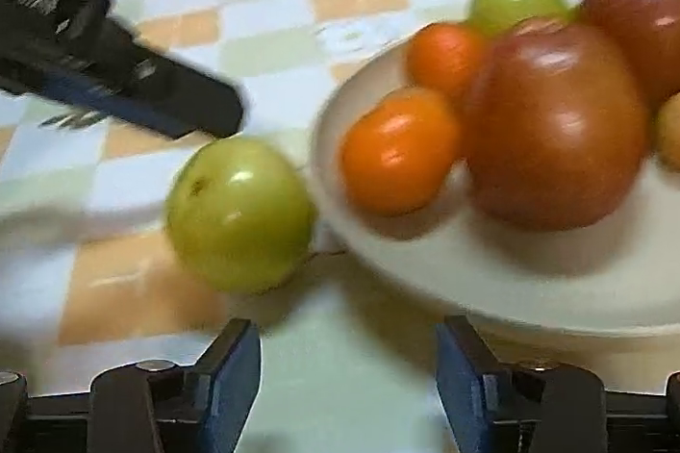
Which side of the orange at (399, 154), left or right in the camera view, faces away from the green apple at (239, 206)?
right
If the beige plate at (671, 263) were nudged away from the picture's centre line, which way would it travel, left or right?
right
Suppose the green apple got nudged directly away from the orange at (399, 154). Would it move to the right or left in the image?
left
